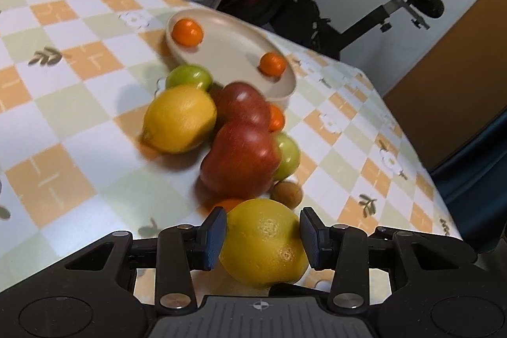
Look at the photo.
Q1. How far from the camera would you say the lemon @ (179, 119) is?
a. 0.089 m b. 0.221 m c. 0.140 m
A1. b

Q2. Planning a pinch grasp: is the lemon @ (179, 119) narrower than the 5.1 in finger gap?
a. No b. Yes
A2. b

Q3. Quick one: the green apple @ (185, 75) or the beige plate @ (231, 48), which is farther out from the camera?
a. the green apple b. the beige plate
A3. b

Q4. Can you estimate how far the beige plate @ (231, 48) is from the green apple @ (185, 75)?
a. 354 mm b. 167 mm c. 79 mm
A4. b

